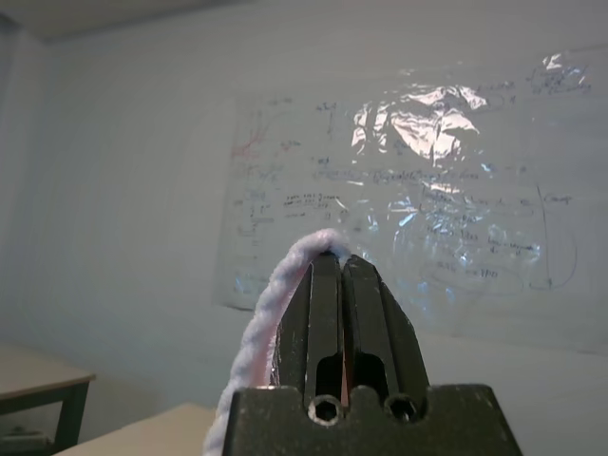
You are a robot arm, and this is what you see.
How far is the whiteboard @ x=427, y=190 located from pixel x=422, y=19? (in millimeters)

579 mm

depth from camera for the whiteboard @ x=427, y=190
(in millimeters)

1136 mm

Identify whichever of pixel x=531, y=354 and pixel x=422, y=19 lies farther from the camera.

Pixel x=422, y=19

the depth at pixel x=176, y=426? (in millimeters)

909 mm

